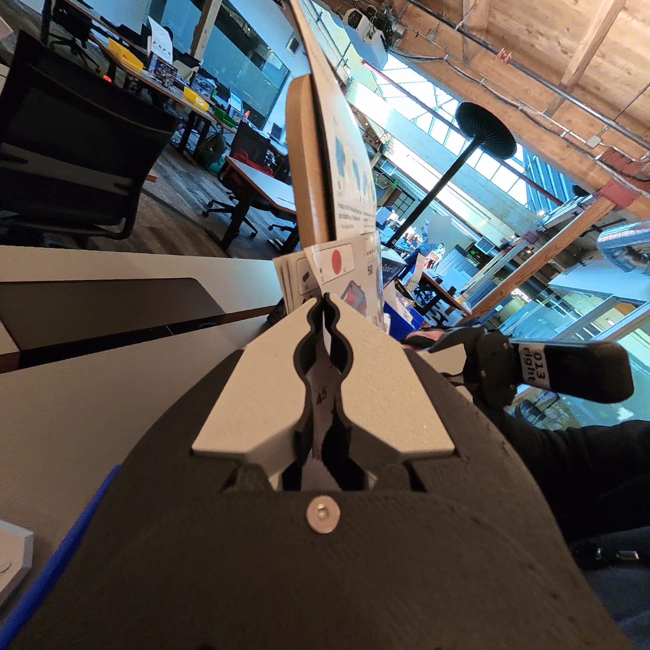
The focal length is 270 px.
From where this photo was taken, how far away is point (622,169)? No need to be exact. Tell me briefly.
Maybe 3.1 meters.
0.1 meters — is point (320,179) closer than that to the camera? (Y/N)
N
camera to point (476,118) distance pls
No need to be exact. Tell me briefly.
Depth: 1.4 meters.
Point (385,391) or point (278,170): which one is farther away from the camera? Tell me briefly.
Point (278,170).
